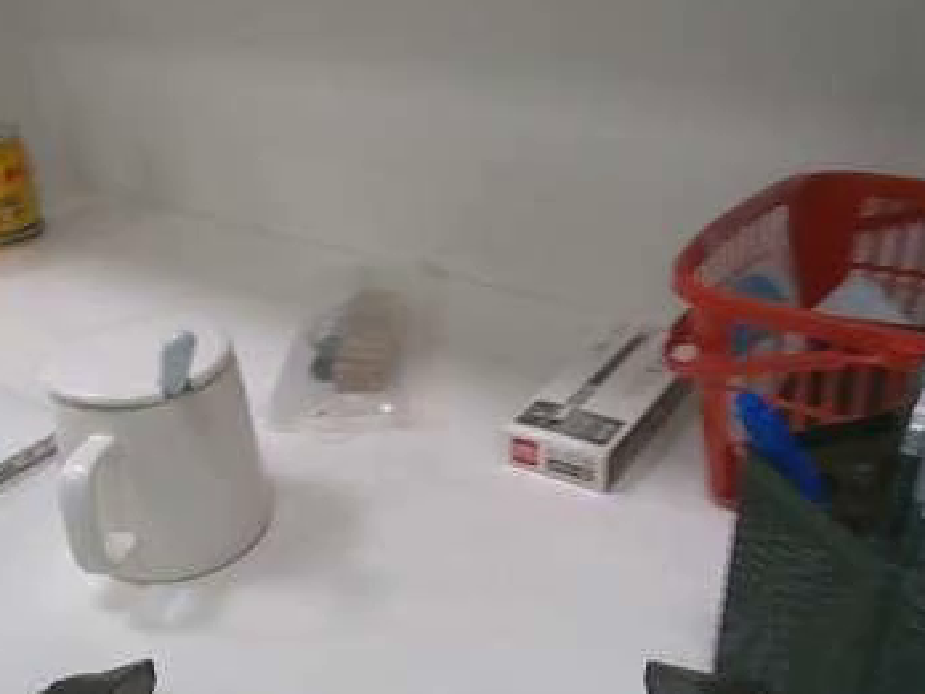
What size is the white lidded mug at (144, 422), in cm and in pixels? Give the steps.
Actual span ≈ 11.8 cm
Edge pixels: (118, 330), (189, 578)
Apparent span = √((189 - 118)² + (578 - 330)²) = 258 px
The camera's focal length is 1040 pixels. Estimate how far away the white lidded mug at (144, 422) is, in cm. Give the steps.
Distance = focal length · actual span / apparent span = 1040 · 11.8 / 258 = 47.6 cm
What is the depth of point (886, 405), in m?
0.40
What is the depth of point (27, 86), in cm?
95.8
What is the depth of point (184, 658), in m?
0.43
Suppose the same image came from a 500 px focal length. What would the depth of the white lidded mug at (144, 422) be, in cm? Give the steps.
Distance = focal length · actual span / apparent span = 500 · 11.8 / 258 = 22.9 cm
